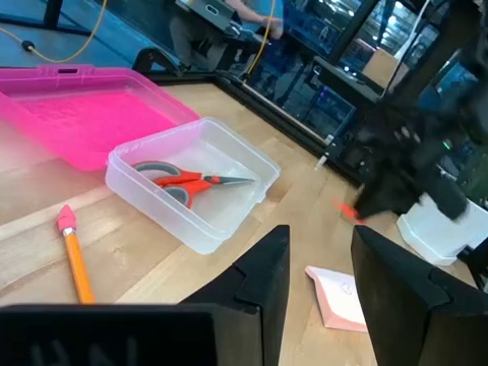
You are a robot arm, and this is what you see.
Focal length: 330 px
fingertips to the orange pencil, forward component along the tool axis only? In centimeters, please. Reply in plain English. Answer: 14.5 cm or so.
Find the left/right offset of the orange pencil relative to the tips of the gripper. In centimeters, please. Reply in plain English. Answer: Looks like 19.3 cm left.
Robot, how far forward along the gripper's pointing direction is the red-handled scissors from your fingertips? In centimeters, please. Reply in plain English. Answer: Estimated 25.5 cm.
